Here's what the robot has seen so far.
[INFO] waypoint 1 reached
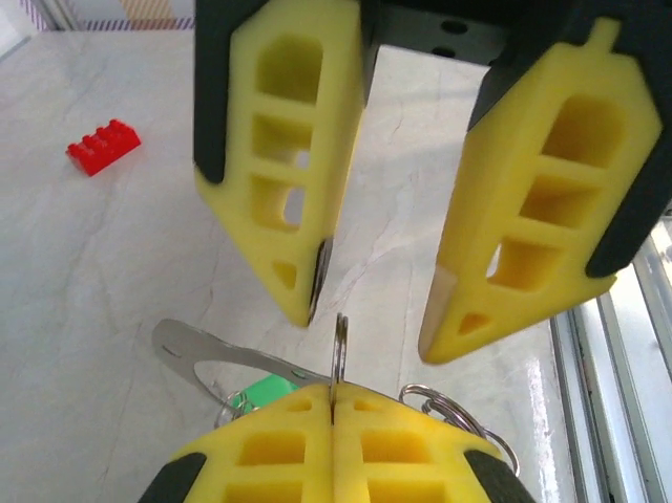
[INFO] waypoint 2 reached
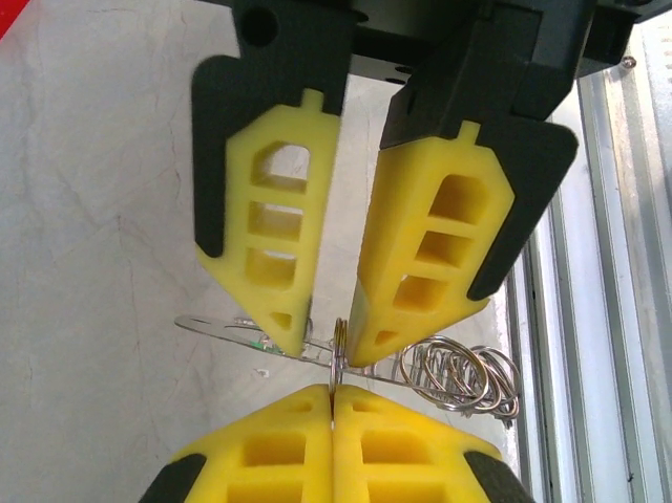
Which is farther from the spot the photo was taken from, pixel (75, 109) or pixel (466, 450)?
pixel (75, 109)
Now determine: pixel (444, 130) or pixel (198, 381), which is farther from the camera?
pixel (198, 381)
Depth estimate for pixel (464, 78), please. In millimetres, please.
66 mm
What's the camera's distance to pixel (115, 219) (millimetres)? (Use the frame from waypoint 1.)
367 mm
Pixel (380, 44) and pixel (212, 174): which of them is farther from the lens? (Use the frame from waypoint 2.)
pixel (380, 44)
